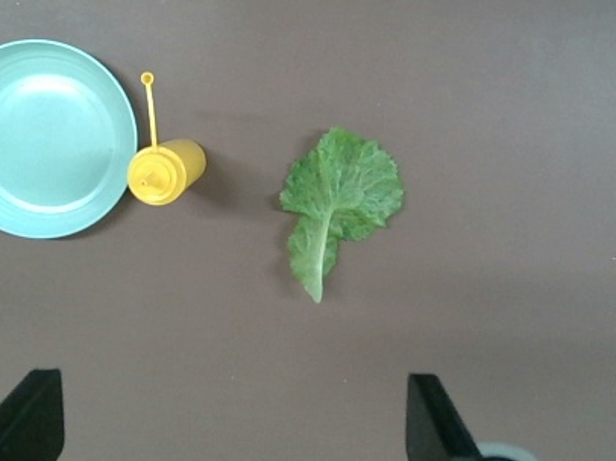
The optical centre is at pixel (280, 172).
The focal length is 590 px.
Q: With x forward, y right, z up as the camera axes, give the position of the yellow squeeze bottle relative to the gripper's fingertips in centimeters.
A: [29.4, -7.8, 6.3]
Q: Report the vector from the camera to the lettuce leaf as three numbers in centimeters, with axes x forward, y right, z up.
A: [59.4, 6.6, -1.6]
